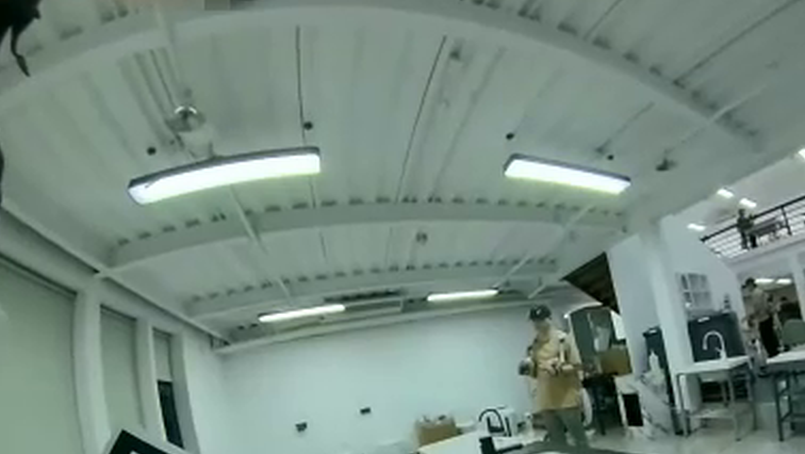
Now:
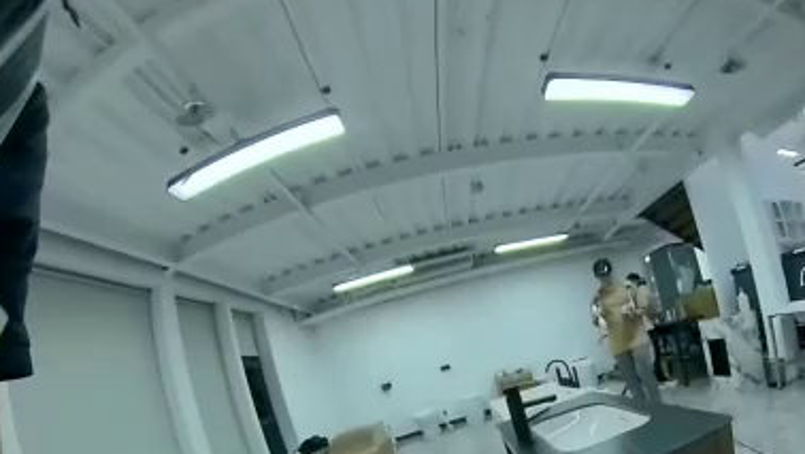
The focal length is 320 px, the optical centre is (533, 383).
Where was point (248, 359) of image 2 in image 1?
[161, 383]
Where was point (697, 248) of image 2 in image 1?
[613, 311]
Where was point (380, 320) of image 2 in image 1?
[301, 356]
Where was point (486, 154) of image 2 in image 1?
[437, 210]
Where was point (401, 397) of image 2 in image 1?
[316, 439]
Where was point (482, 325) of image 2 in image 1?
[407, 370]
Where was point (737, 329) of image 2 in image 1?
[649, 384]
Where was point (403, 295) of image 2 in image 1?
[327, 332]
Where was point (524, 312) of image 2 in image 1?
[450, 360]
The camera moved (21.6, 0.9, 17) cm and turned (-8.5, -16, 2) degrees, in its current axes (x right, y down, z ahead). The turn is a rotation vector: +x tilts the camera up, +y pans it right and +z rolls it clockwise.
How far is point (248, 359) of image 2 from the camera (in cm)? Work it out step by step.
Same point in image 1: (161, 383)
Lens distortion: too large to triangulate
Depth by eye: about 352.2 cm
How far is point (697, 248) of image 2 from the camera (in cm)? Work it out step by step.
Same point in image 1: (613, 311)
Lens distortion: too large to triangulate
Depth by eye: about 457.8 cm
